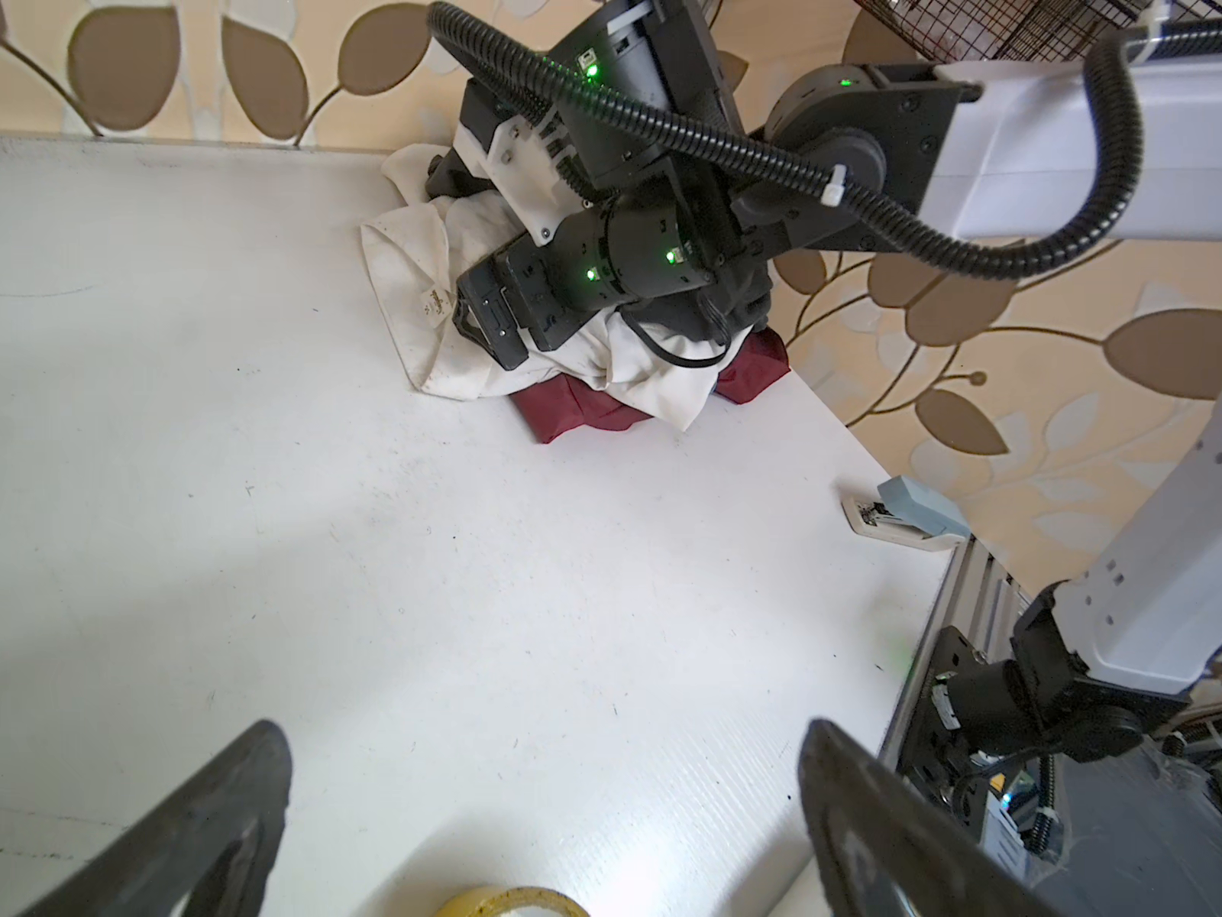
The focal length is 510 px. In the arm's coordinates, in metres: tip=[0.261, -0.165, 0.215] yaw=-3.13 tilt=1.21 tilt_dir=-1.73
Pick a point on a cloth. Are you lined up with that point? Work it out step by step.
Cloth: pixel (428, 240)
Going straight down, the gripper lands at: (364, 860)
Offset right in the picture ~ -0.042 m (measured parallel to the ground, though from here the point appears right of the landing spot)
Offset up in the picture ~ 0.398 m
Picture right, in the arm's axes = (cos(yaw), sin(yaw)) = (cos(-3.13), sin(-3.13)) = (-1.000, -0.012)
Picture up, in the arm's axes = (-sin(yaw), cos(yaw)) = (0.012, -1.000)
Move = offset right * picture right + offset up * picture up = -0.042 * (-1.000, -0.012) + 0.398 * (0.012, -1.000) = (0.047, -0.397) m
Target = tip + move = (0.261, -0.165) + (0.047, -0.397) = (0.308, -0.562) m
Distance to move = sqrt(0.047**2 + (-0.397)**2) = 0.400 m
Lined up (within 0.02 m)? 0.400 >= 0.02, so no
